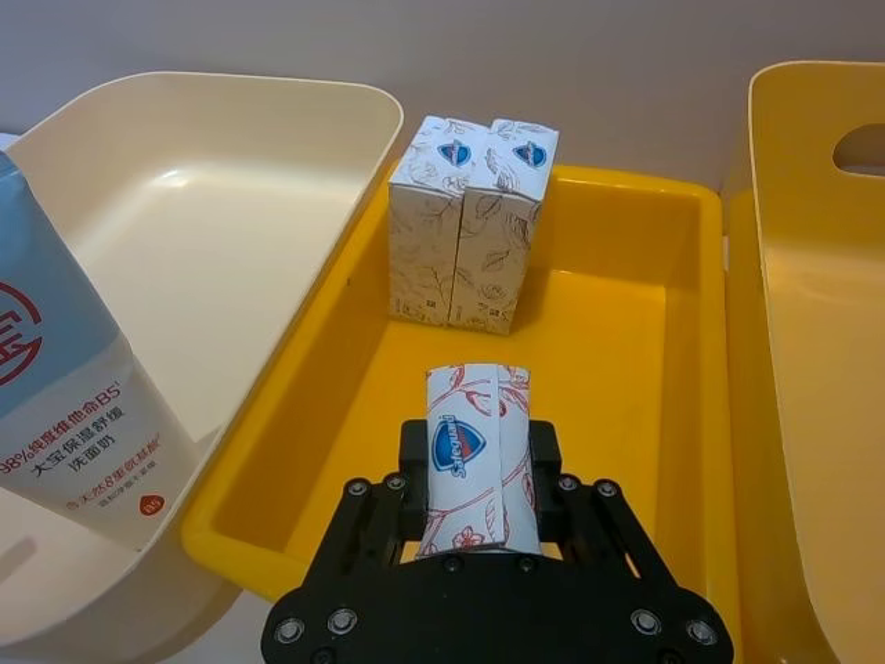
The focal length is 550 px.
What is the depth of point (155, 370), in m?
0.324
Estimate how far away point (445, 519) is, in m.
0.148
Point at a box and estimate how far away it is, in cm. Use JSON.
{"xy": [508, 183], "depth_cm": 24.0}
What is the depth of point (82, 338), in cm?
17.5
